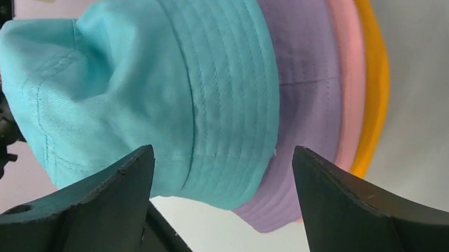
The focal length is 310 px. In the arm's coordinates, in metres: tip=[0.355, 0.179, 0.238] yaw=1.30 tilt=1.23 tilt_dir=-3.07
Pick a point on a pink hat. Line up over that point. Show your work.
Pink hat: at (341, 57)
Spot straight below the gripper: (384, 159)
Gap right in the picture ≈ 0.029 m, after correcting for the viewing angle (in raw pixels, the point is left of the landing spot)
Gap up in the picture ≈ 0.059 m
Picture right, in the arm's axes = (cos(yaw), sin(yaw)) = (cos(1.30), sin(1.30)) = (0.267, 0.964)
Picture up, in the arm's axes = (-sin(yaw), cos(yaw)) = (-0.964, 0.267)
Move = gap right * picture right + gap up * picture up = 0.029 * (0.267, 0.964) + 0.059 * (-0.964, 0.267) = (-0.049, 0.044) m
Goal = tip + move = (0.355, 0.179) + (-0.049, 0.044) = (0.306, 0.223) m
Length of the move = sqrt((-0.049)^2 + 0.044^2) = 0.066 m
Lined up before moving (within 0.02 m)? 0.066 >= 0.02, so no
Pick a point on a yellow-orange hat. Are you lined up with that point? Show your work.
Yellow-orange hat: at (372, 73)
Spot straight below the gripper: (384, 159)
Gap right in the picture ≈ 0.041 m, after correcting for the viewing angle (in raw pixels, the point is left of the landing spot)
Gap up in the picture ≈ 0.050 m
Picture right, in the arm's axes = (cos(yaw), sin(yaw)) = (cos(1.30), sin(1.30)) = (0.267, 0.964)
Picture up, in the arm's axes = (-sin(yaw), cos(yaw)) = (-0.964, 0.267)
Move = gap right * picture right + gap up * picture up = 0.041 * (0.267, 0.964) + 0.050 * (-0.964, 0.267) = (-0.037, 0.053) m
Goal = tip + move = (0.355, 0.179) + (-0.037, 0.053) = (0.318, 0.232) m
Length of the move = sqrt((-0.037)^2 + 0.053^2) = 0.065 m
Lined up (within 0.02 m)? 0.065 >= 0.02, so no
